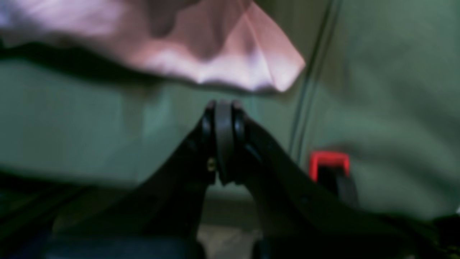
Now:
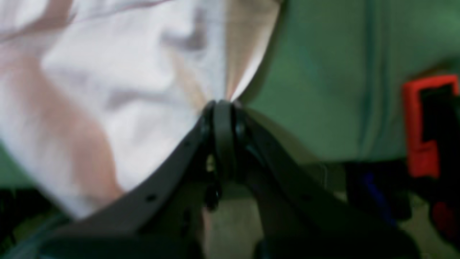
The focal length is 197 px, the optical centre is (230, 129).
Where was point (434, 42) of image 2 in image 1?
[334, 129]
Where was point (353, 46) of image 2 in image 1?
[286, 118]
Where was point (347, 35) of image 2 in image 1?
[284, 109]
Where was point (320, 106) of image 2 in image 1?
hidden
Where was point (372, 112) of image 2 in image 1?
hidden
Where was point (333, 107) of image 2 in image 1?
hidden
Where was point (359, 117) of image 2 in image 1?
hidden
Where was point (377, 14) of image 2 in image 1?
[303, 102]
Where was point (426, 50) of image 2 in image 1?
[328, 133]
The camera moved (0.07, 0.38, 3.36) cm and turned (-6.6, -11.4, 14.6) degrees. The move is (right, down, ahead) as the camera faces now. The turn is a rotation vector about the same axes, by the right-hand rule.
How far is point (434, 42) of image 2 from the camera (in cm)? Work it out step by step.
Match in image 1: (334, 129)
Lens distortion: small
Without the rotation = (334, 129) rotated by (6.6, 11.4, -14.6) degrees = (385, 69)
Shift in x = 385 - 434 = -49 px
Pixels from centre = 385 - 230 = 155 px
Depth = (focal length · move right - pixels from centre · move ahead) / shift = (197 · 0.07 - 155 · 3.36) / (-49) = (13.79 - 520.8) / (-49) = -507.01 / (-49) = 10.3 cm
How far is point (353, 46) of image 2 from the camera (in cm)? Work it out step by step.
Match in image 1: (286, 118)
Lens distortion: small
Without the rotation = (286, 118) rotated by (6.6, 11.4, -14.6) degrees = (324, 73)
Shift in x = 324 - 353 = -29 px
Pixels from centre = 324 - 230 = 94 px
Depth = (focal length · move right - pixels from centre · move ahead) / shift = (197 · 0.07 - 94 · 3.36) / (-29) = (13.79 - 315.84) / (-29) = -302.05 / (-29) = 10.4 cm
